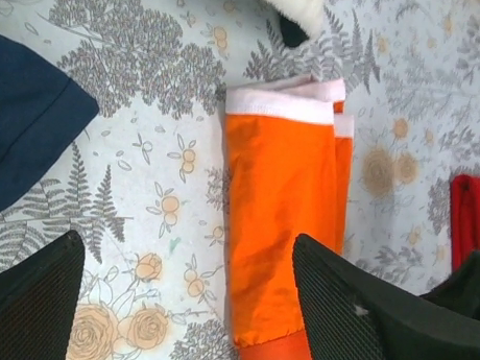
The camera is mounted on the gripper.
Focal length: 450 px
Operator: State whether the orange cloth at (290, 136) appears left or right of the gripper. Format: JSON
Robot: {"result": "right"}
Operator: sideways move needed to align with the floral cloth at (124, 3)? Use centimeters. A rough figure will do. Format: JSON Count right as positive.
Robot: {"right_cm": -5}
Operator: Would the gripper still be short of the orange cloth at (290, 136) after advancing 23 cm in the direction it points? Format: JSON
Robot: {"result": false}
